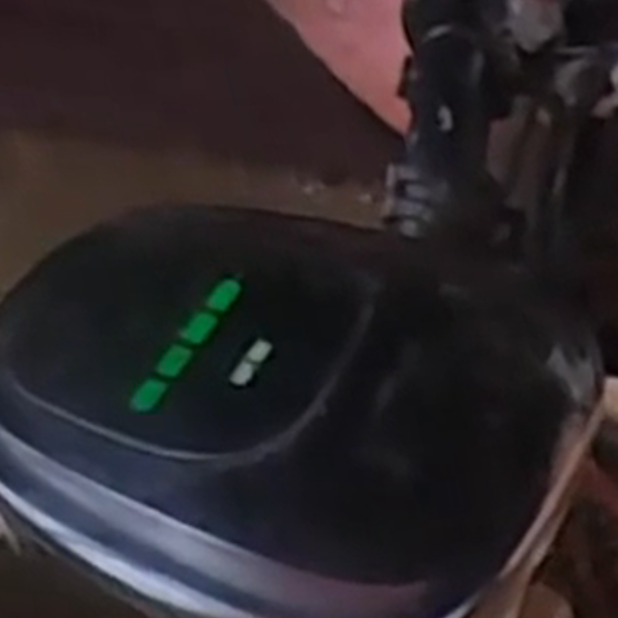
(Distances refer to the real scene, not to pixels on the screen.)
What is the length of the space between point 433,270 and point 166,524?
0.293 feet

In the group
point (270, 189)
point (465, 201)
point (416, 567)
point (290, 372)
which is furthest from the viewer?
point (270, 189)

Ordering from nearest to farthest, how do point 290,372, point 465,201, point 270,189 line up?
point 290,372
point 465,201
point 270,189

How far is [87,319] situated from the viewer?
0.354 metres

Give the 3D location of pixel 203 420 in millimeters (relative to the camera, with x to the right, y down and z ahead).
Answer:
(-24, 25, 327)

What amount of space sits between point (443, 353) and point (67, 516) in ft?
0.300

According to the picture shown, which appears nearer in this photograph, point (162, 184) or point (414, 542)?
point (414, 542)

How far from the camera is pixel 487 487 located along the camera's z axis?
1.008ft

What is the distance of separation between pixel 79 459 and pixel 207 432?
30mm

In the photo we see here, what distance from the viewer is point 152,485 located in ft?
1.038

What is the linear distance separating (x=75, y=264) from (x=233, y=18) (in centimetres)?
131.3

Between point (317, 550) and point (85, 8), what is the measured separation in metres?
1.479

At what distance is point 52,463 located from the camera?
33.0cm

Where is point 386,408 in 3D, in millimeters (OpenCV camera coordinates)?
(17, 22, 316)

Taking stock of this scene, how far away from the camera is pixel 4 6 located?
68.08 inches

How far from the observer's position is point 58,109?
185.7 centimetres

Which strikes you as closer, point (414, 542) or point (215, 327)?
point (414, 542)

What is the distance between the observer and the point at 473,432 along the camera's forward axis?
31.2 centimetres

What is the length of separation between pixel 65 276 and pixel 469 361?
105mm

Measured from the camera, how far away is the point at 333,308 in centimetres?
33.9

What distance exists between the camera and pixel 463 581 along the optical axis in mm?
299

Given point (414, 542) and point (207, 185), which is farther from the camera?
point (207, 185)

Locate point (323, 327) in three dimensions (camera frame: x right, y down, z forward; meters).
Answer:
(0.003, 0.004, 0.337)
